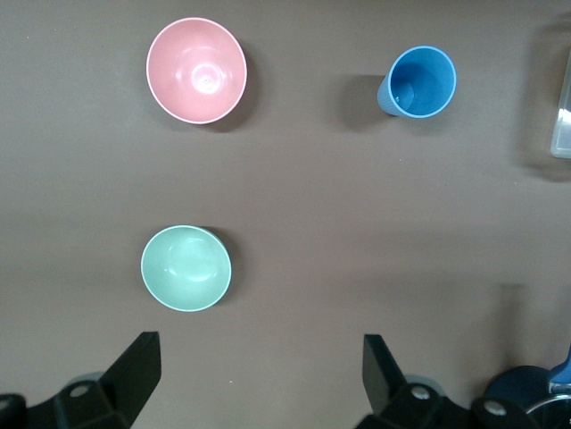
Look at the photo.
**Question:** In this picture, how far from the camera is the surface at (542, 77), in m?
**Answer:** The depth is 0.514 meters.

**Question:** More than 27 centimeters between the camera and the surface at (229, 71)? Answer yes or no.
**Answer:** yes

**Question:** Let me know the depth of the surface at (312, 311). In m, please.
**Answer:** Approximately 0.584 meters.

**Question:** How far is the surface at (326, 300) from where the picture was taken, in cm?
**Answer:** I'd say 58.0 centimeters.

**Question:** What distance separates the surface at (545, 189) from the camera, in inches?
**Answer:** Looks like 21.4 inches.

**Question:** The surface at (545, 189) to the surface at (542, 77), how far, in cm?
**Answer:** Around 17.2 centimeters.

